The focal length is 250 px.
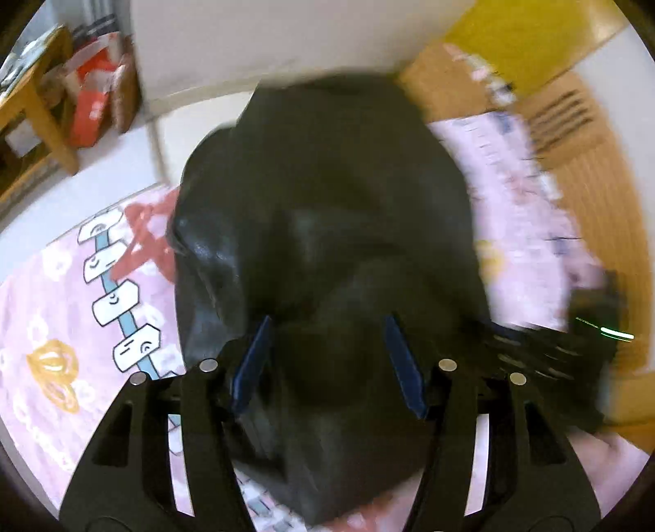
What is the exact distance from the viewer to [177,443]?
21.6 cm

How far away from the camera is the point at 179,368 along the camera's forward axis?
25.0 centimetres

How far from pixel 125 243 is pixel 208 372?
30.2 centimetres

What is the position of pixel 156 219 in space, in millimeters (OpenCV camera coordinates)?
(-231, -49, 283)

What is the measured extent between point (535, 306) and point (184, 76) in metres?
1.449

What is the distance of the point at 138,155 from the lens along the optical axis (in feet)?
2.259

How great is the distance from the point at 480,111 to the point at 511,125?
5.81 inches

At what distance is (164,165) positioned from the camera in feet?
2.340

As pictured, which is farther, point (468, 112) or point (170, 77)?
point (468, 112)

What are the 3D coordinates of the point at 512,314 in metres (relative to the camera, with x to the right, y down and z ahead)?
(0.468, 0.150, 0.498)

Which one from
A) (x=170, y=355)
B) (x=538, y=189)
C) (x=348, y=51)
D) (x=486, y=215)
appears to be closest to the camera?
(x=170, y=355)

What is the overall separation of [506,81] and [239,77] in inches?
49.15

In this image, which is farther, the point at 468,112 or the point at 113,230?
the point at 468,112

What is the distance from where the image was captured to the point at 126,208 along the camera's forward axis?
27.2 centimetres

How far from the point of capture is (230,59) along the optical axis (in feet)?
2.353

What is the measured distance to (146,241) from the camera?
27.2cm

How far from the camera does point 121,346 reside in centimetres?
22.6

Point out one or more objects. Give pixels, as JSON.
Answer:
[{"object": "black leather jacket", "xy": [328, 228]}, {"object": "pink bedspread", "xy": [52, 310]}]
